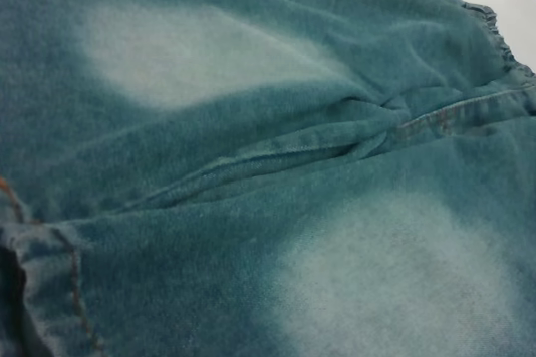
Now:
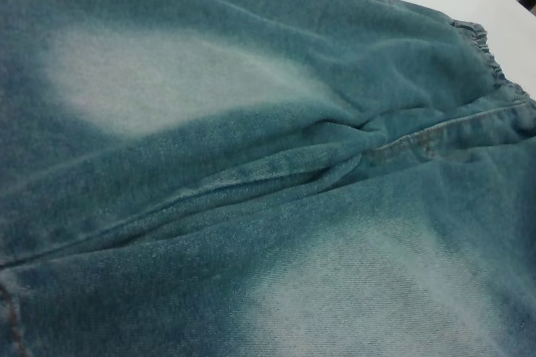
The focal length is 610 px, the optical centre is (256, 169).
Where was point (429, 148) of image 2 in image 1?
[445, 127]
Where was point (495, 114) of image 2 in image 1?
[509, 95]
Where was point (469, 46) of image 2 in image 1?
[480, 28]
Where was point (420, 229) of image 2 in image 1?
[438, 202]
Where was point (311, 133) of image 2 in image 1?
[335, 110]
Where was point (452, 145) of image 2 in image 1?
[468, 124]
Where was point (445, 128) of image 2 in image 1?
[462, 108]
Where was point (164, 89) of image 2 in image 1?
[193, 66]
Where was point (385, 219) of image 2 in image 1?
[406, 192]
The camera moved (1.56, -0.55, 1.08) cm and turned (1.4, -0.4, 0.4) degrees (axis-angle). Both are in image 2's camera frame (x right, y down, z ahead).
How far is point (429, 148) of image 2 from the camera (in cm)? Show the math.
Match in image 1: (445, 127)
Lens distortion: small
With the camera's turn undone = (445, 127) rotated by (-1.4, 0.4, -0.4) degrees = (449, 141)
Parallax in x = 449 - 429 = 20 px
Pixels from centre = 449 - 256 = 193 px
Depth = (focal length * move right - pixels from centre * move ahead) / parallax = (610 * 1.56 - 193 * 1.08) / 20 = (951.6 - 208.44) / 20 = 743.16 / 20 = 37.2 cm
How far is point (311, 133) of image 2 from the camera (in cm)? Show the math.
Match in image 1: (335, 110)
Lens distortion: small
With the camera's turn undone = (335, 110) rotated by (-1.4, 0.4, -0.4) degrees = (339, 124)
Parallax in x = 339 - 311 = 28 px
Pixels from centre = 339 - 256 = 83 px
Depth = (focal length * move right - pixels from centre * move ahead) / parallax = (610 * 1.56 - 83 * 1.08) / 28 = (951.6 - 89.64) / 28 = 861.96 / 28 = 30.8 cm
